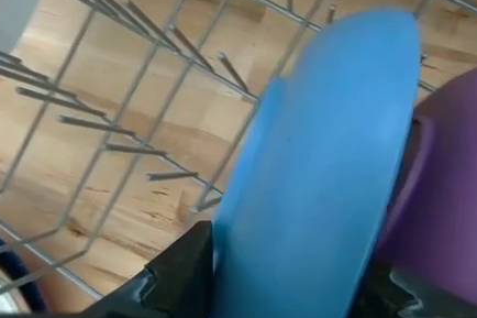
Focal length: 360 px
> The gripper tips — how far from the blue plate seen at (300, 218)?
3.2 cm
